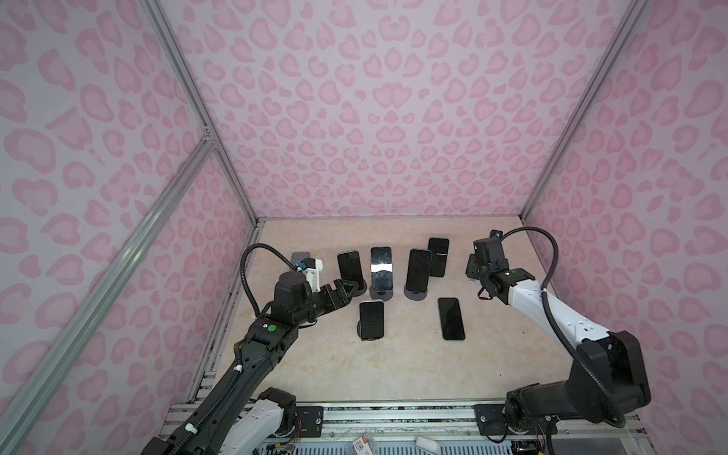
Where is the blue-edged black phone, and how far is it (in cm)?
(419, 263), 92.0 cm
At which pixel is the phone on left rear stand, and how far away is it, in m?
(350, 264), 0.913 m
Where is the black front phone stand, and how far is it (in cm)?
(362, 339), 86.1 cm
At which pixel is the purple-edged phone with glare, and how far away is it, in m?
(382, 267), 0.941 m
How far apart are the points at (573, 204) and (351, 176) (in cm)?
80.6
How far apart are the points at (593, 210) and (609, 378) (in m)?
0.67
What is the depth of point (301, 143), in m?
1.00
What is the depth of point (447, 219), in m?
1.24
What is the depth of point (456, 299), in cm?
97.6
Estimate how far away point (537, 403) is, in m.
0.60
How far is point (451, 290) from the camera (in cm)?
101.2
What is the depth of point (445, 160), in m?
1.06
